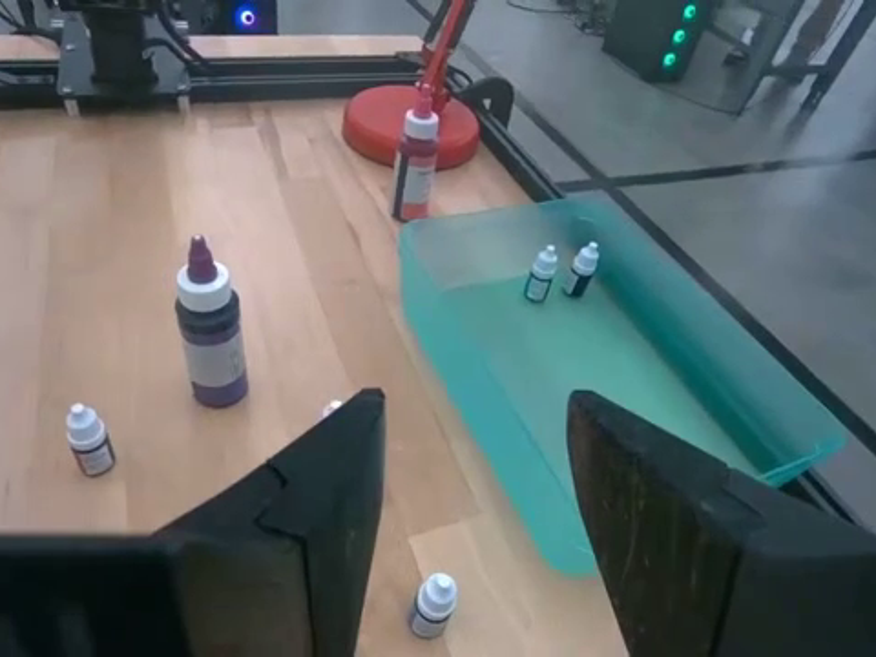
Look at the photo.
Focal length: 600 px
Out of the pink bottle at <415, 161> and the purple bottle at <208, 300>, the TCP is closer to the purple bottle.
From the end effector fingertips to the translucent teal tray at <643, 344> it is thirty-nine centimetres.
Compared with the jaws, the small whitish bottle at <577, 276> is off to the right.
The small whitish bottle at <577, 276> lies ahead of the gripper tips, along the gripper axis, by thirty-seven centimetres.
